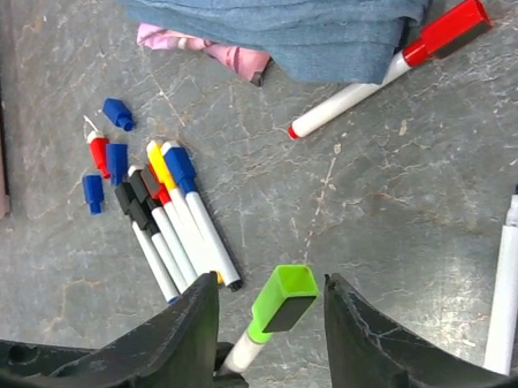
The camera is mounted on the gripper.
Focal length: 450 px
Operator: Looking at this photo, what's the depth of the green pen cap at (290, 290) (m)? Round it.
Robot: approx. 0.14 m
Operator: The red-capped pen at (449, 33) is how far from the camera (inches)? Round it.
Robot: approx. 7 in
